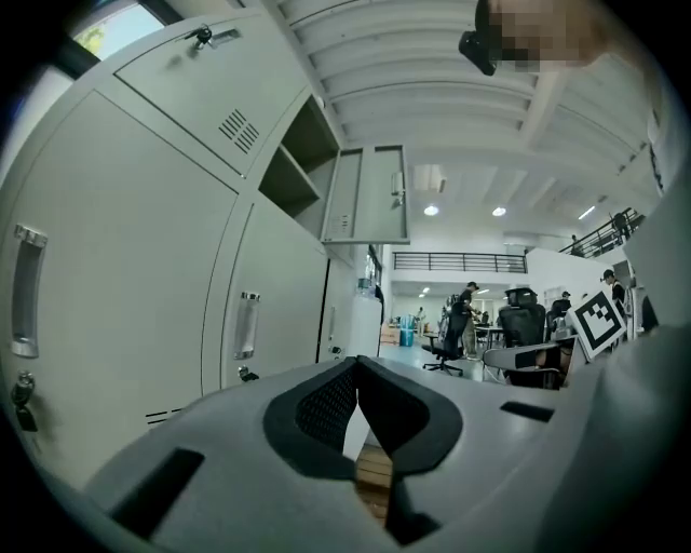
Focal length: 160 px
nearest pick (the point at (423, 137), the point at (306, 305)):
point at (306, 305)
Euclidean the point at (306, 305)–the point at (243, 265) (mm):
198
direct distance the point at (354, 393)–the point at (461, 334) (mm):
2644
